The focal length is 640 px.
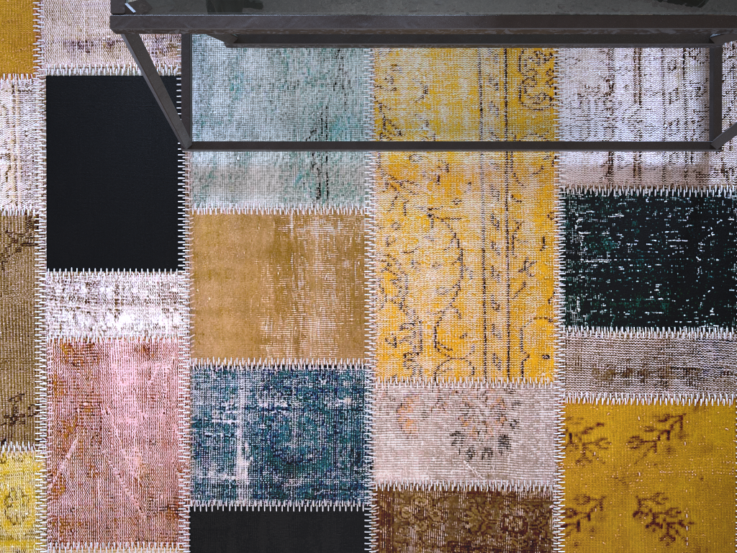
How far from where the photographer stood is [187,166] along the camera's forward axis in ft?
3.34

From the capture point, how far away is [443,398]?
102 centimetres

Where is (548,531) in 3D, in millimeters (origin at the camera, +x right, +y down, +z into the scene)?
(289, 402, 1022)

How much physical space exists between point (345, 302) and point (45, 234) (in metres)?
0.49

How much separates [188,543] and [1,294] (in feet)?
1.64

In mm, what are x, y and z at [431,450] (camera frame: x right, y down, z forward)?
(101, 272, 1022)

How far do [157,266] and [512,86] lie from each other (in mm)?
633

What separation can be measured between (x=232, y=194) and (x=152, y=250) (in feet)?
0.51

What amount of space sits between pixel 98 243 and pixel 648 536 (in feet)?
3.27

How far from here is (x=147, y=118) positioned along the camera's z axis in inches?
40.1

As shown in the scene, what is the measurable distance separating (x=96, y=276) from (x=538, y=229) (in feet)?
2.33

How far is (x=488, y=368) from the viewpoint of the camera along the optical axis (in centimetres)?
102

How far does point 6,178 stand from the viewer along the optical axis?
102cm

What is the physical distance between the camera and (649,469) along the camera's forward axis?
1021 mm

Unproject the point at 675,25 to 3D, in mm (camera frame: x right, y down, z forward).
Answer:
(297, -247, 617)

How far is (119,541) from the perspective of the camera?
102 centimetres

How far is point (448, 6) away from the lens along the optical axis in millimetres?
620

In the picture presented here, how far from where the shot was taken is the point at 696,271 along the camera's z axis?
102 centimetres
